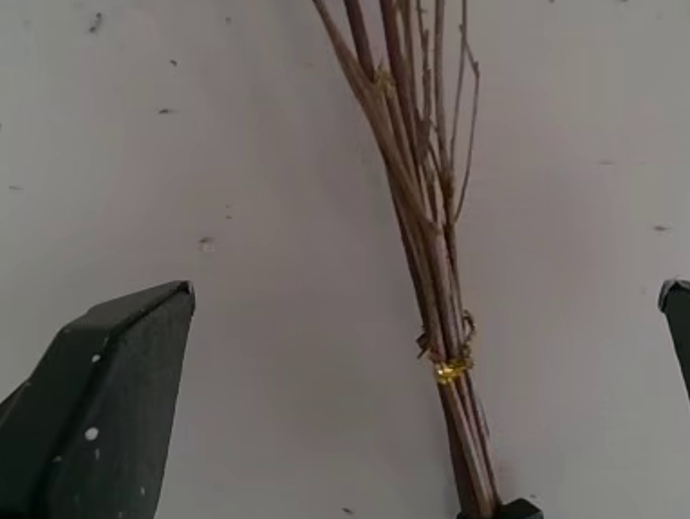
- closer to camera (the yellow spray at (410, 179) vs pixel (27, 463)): Pixel (27, 463).
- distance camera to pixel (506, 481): 5.2in.
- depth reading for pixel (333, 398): 5.1in.
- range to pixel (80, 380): 2.8in.
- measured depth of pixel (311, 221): 5.1in.
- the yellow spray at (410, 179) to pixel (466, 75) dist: 1.1in.
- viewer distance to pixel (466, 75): 5.3in.
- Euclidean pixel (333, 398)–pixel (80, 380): 2.5in.
